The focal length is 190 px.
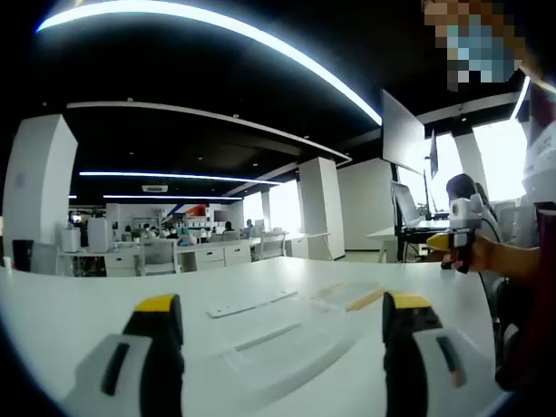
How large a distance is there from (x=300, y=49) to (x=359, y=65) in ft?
3.798

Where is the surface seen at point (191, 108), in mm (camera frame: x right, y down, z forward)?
(-1351, -1564, 2478)

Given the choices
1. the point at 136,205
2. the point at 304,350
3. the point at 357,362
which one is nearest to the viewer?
the point at 357,362

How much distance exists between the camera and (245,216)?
681.8 cm

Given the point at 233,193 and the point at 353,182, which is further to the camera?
the point at 233,193

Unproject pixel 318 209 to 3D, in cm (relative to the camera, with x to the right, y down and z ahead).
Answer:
(105.7, 3.5, 489.3)

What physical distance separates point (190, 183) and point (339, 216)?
494.2 centimetres

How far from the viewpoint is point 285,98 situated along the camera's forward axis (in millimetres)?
2698

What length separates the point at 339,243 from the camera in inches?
192.48

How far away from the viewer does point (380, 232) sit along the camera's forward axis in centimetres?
233.8

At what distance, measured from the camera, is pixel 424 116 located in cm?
276.6

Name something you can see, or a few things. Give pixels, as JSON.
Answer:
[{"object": "flat clear lid", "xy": [249, 306]}, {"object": "white table", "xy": [95, 299]}]

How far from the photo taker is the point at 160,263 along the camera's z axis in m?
1.879

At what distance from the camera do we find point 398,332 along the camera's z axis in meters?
0.066

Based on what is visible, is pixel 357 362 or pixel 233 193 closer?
pixel 357 362

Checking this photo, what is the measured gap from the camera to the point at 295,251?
3.319 m

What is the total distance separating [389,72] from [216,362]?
3.457 metres

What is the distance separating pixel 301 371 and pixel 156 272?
2.179 meters
